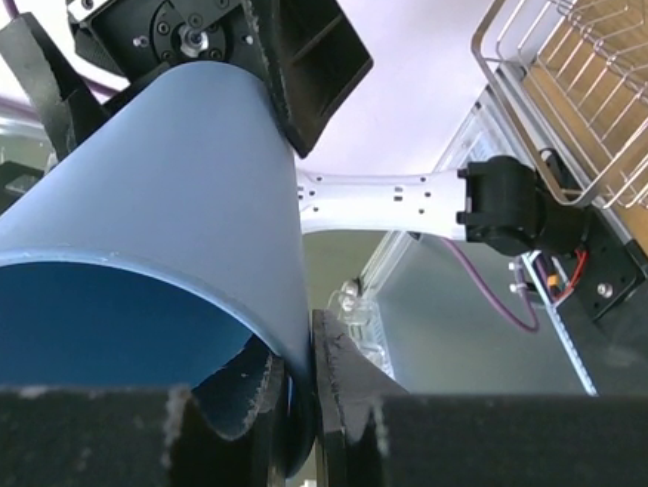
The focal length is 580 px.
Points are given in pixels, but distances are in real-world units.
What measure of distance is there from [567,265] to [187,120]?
1.890 feet

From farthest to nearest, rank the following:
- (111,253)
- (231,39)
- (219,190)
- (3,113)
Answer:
(3,113)
(231,39)
(219,190)
(111,253)

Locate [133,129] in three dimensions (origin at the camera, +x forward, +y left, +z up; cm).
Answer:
(14.4, 4.8, 2.9)

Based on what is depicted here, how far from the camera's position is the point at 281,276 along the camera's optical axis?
116mm

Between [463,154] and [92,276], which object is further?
[463,154]

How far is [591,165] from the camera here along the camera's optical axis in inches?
24.96

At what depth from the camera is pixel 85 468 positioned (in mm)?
31

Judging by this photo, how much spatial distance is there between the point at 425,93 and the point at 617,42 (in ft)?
0.949

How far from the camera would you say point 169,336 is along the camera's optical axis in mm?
168

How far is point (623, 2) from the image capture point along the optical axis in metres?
0.631

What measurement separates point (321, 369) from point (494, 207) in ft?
1.649

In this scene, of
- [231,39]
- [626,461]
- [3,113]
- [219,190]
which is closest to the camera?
[626,461]

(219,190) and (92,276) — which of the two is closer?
(219,190)

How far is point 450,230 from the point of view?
1.926ft

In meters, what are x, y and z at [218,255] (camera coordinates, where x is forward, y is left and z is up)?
(0.105, 0.019, -0.002)

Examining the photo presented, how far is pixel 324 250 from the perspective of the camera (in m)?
1.138

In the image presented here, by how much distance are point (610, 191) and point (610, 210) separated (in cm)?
2.1

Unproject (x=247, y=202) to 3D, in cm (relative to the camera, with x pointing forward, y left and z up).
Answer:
(12.9, 1.7, 0.9)

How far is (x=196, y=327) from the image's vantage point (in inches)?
6.75

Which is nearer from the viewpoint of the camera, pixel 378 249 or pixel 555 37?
pixel 555 37

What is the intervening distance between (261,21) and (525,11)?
0.600m

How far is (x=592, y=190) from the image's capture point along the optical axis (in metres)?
0.611

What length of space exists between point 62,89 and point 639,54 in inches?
22.98
